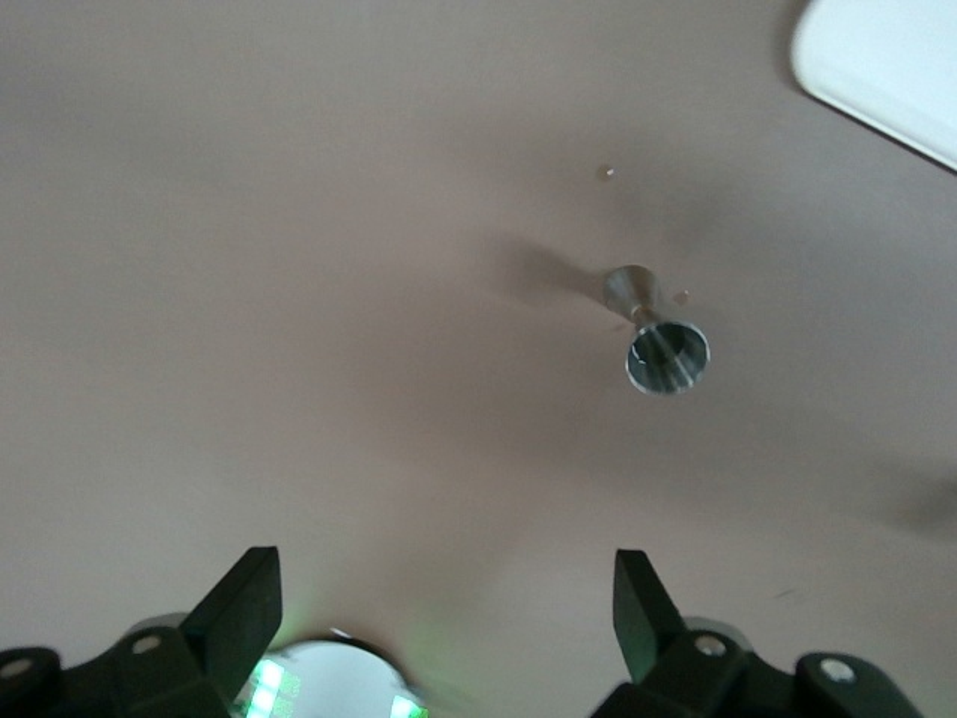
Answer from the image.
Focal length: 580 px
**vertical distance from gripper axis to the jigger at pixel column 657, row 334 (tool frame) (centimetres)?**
up by 6.5

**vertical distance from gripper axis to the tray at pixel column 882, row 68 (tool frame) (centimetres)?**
up by 23.2

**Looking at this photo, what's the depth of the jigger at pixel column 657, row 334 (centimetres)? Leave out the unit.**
34.3

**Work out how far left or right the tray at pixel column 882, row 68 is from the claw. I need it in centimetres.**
right by 26.3

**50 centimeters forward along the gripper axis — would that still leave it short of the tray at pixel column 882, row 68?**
no

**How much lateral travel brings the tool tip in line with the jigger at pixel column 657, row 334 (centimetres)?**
right by 11.3

